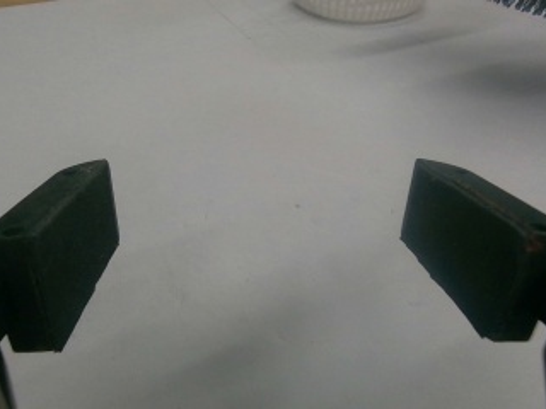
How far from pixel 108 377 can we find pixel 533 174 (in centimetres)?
21.4

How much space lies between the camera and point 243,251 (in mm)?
153

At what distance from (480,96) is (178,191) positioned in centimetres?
20.3

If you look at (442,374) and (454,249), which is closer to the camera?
(454,249)

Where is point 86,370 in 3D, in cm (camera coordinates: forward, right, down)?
(11.5, -6.0, 5.4)

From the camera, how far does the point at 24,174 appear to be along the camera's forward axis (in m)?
0.172

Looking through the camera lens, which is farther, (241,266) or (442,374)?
(241,266)

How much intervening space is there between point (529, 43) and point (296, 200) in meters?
0.265

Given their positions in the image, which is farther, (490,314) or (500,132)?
(500,132)

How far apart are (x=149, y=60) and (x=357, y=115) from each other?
0.497ft

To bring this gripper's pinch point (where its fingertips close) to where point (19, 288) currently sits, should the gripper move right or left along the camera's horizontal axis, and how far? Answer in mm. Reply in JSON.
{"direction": "left", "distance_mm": 42}

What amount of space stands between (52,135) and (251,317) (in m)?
0.152

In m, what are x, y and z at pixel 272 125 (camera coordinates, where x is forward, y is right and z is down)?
(0.214, -0.001, -0.046)

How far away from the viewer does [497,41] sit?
0.308 metres

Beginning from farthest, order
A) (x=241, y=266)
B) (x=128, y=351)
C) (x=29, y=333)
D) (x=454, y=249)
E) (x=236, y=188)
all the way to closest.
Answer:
(x=236, y=188), (x=241, y=266), (x=128, y=351), (x=454, y=249), (x=29, y=333)

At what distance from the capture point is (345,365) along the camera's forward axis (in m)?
0.124

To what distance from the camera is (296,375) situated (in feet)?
0.394

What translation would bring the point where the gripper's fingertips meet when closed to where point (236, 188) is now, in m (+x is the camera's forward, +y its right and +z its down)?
(0.069, -0.014, -0.003)

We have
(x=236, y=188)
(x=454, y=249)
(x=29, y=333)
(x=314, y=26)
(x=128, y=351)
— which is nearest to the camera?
(x=29, y=333)

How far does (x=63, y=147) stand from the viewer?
18.8 cm

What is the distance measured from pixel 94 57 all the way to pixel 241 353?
0.240 metres

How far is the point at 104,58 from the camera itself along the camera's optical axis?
259 mm

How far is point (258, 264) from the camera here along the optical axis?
0.148m

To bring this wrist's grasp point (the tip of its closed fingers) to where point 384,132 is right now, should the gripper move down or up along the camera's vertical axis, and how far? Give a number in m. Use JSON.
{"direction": "up", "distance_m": 0.037}

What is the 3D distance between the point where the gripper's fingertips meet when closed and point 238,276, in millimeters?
50

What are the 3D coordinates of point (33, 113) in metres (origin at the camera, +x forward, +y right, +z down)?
(0.209, -0.142, -0.054)

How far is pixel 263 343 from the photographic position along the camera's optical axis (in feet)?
0.416
